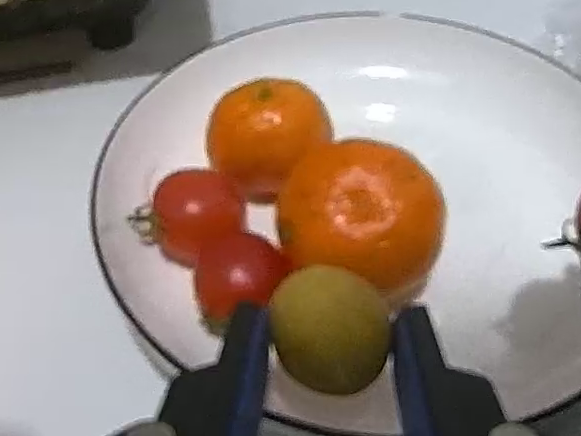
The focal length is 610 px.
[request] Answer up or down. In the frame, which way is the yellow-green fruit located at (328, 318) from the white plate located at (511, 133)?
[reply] Down
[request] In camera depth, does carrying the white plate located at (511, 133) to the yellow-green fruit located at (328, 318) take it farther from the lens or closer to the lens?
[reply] Closer
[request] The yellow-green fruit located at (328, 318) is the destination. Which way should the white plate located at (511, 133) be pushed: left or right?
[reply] Left
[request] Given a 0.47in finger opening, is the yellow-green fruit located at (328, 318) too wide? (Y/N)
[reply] Y
